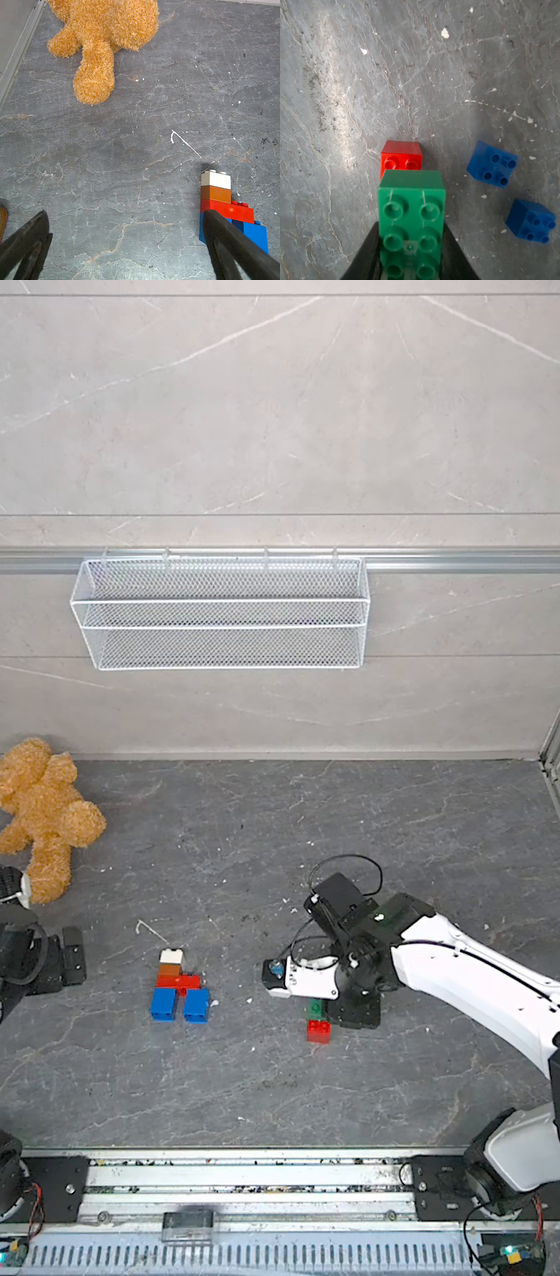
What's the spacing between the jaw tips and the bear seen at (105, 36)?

29.7 cm

